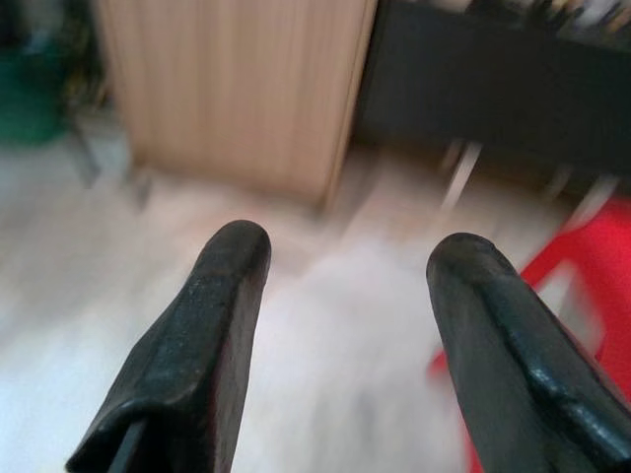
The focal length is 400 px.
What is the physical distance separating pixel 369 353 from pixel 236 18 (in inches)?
29.58

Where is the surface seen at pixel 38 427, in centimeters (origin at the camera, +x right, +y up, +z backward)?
(-44.2, -31.2, -63.8)

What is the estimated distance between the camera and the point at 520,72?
93.7 cm

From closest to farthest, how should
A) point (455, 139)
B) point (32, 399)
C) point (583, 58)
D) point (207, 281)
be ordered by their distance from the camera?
point (207, 281) < point (32, 399) < point (583, 58) < point (455, 139)

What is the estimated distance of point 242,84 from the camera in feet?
2.98

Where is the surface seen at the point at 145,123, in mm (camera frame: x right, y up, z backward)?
(-430, 279, -1012)

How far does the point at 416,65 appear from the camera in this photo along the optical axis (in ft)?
3.18

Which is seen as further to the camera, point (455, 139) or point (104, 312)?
point (455, 139)

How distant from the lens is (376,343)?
2.819ft

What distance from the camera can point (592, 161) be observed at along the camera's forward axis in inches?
40.94

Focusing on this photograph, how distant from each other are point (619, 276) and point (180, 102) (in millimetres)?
917

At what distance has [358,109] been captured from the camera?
1068 mm

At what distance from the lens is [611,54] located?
888mm

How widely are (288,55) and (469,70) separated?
17.36 inches

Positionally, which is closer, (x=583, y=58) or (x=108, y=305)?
(x=108, y=305)

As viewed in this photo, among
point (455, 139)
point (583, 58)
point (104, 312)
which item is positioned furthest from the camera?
point (455, 139)

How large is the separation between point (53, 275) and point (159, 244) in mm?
219

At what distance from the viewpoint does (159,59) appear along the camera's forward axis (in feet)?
2.96

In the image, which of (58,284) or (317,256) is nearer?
(58,284)

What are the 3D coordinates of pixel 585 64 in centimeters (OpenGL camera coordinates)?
(62.1, 38.8, -90.6)

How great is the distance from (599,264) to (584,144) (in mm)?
702

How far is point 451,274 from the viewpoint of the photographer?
0.297 feet

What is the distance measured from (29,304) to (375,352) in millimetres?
711
